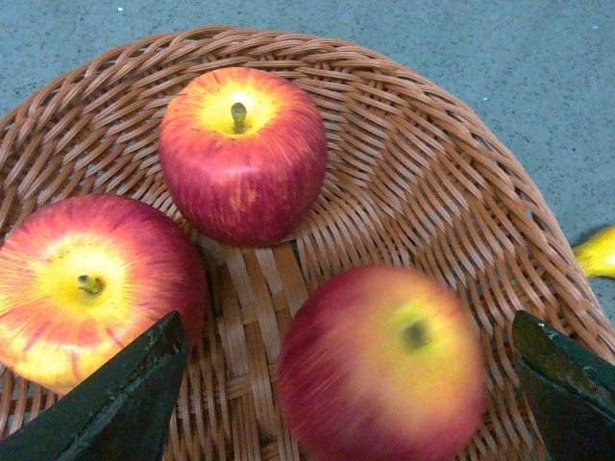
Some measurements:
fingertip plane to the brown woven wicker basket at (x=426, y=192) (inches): 4
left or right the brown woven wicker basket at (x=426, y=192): right
